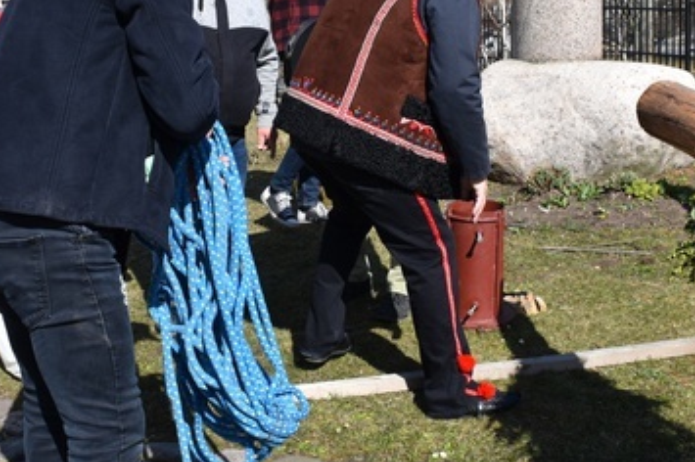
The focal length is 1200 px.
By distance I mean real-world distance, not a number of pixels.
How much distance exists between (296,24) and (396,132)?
11.7 feet

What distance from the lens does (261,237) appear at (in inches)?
316

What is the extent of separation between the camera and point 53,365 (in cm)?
311

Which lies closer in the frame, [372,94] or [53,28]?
[53,28]

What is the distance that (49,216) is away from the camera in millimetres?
2994

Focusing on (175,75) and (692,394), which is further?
(692,394)

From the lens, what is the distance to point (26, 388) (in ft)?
11.3

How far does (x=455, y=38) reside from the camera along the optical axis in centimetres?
469

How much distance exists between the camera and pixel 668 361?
212 inches

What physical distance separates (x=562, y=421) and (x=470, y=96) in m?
1.32

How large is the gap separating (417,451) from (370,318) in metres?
1.77

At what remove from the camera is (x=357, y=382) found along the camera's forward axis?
5230 millimetres

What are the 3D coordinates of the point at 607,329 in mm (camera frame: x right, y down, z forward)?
(1261, 477, 5909)

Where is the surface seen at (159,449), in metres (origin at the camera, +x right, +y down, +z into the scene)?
(-0.73, 0.85, 4.72)

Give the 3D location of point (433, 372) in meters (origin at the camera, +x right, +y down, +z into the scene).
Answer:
(0.34, 0.57, 4.89)

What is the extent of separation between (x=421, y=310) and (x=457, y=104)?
84cm

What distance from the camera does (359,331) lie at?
6131 mm

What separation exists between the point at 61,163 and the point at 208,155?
0.71 m

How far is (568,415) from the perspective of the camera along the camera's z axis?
4.83 m

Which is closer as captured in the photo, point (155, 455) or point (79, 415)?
point (79, 415)

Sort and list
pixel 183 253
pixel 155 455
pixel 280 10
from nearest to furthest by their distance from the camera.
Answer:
pixel 183 253 → pixel 155 455 → pixel 280 10

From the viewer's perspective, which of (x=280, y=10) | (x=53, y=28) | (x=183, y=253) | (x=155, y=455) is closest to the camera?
(x=53, y=28)

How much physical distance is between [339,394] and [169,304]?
5.03 ft
